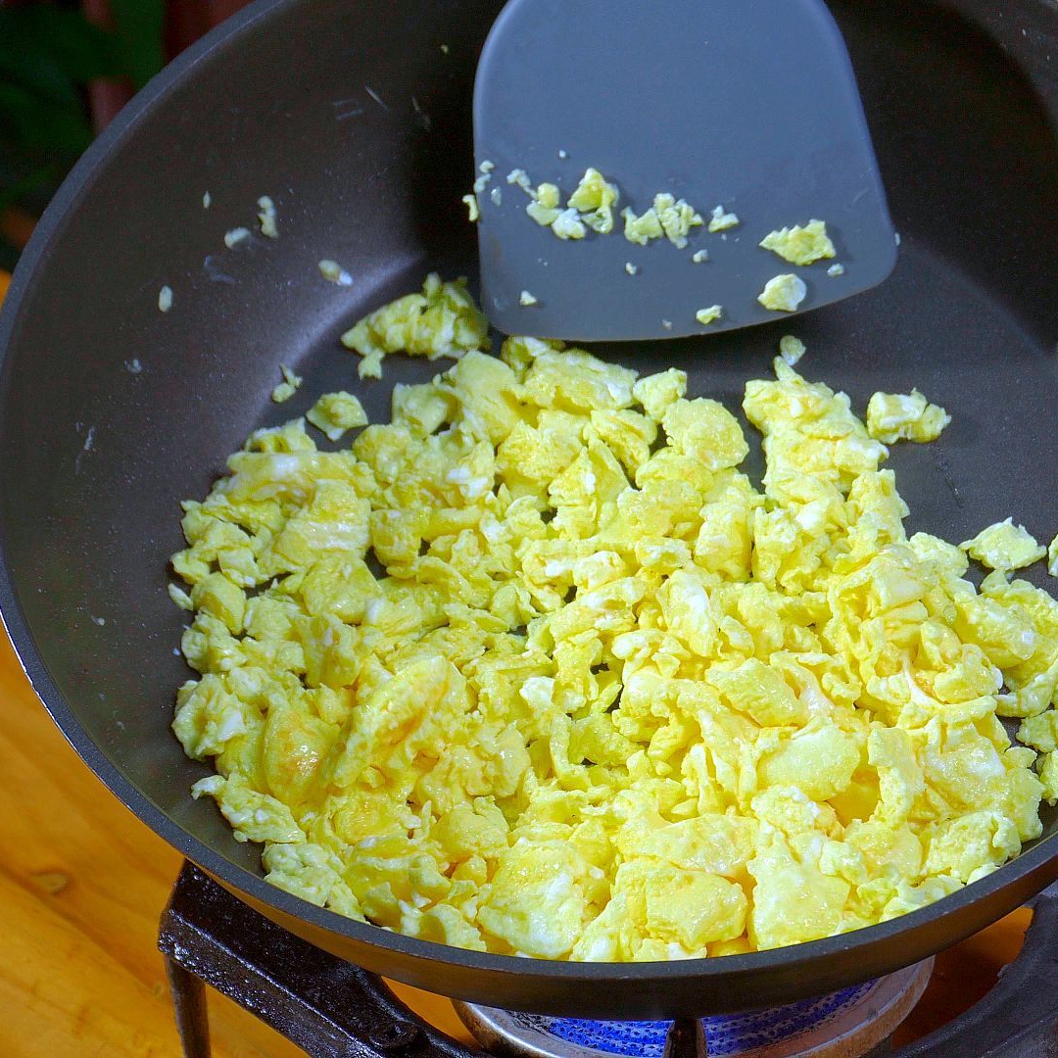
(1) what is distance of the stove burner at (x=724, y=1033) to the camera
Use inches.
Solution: Roughly 16.9 in from the viewpoint.
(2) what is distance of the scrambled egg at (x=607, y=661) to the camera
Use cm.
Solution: The scrambled egg at (x=607, y=661) sits about 48.9 cm away.
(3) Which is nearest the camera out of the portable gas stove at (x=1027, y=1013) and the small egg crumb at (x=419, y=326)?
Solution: The portable gas stove is closer.
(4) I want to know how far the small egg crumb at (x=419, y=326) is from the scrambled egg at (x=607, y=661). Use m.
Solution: Straight line: 0.120 m.
